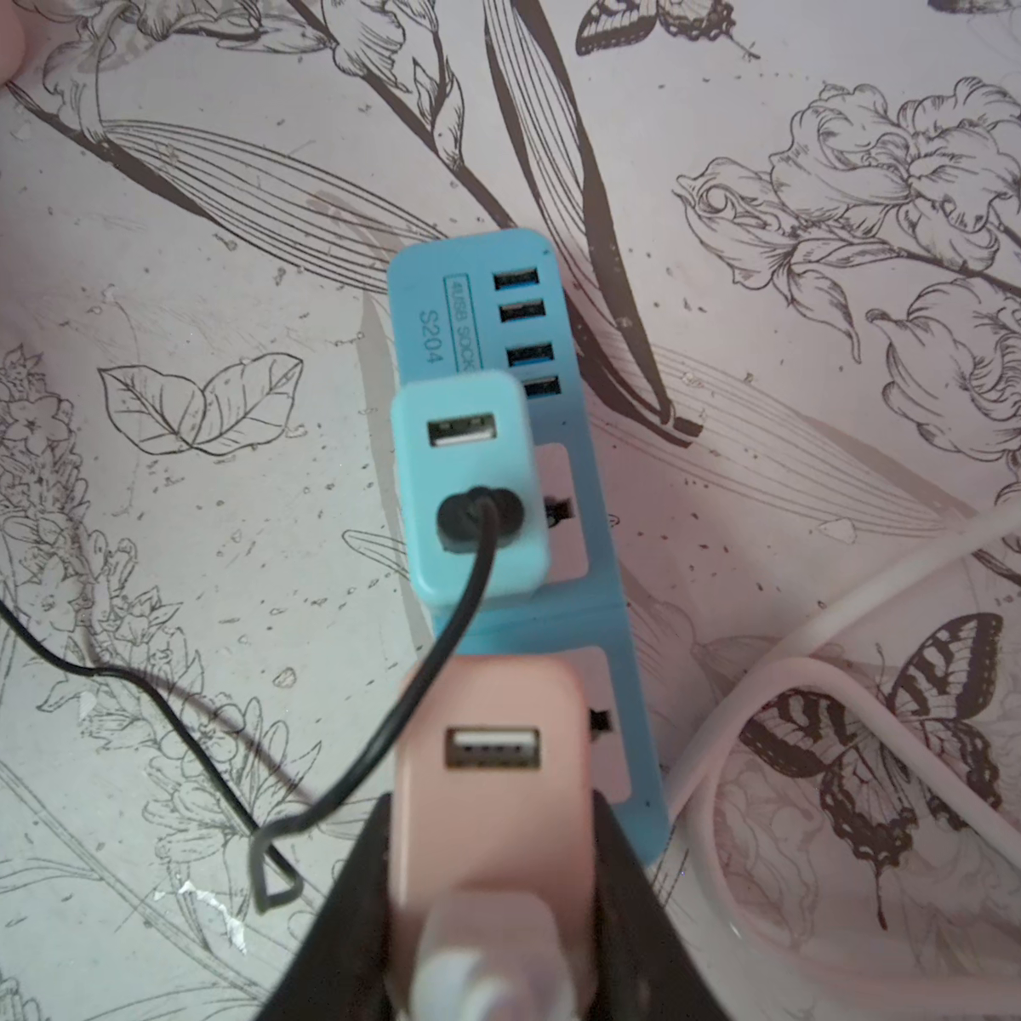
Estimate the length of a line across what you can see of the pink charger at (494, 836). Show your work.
Actual span ≈ 2.5 cm
Edge pixels: (389, 837), (593, 836)
Apparent span = √((593 - 389)² + (837 - 836)²) = 204 px
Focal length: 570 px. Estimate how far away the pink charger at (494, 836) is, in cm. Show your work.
Depth = focal length × actual span / apparent span = 570 × 2.5 / 204 = 7.0 cm
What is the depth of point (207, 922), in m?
0.156
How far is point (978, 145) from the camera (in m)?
0.206
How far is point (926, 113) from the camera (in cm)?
20.9
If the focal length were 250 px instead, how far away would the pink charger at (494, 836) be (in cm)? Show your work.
Depth = focal length × actual span / apparent span = 250 × 2.5 / 204 = 3.1 cm
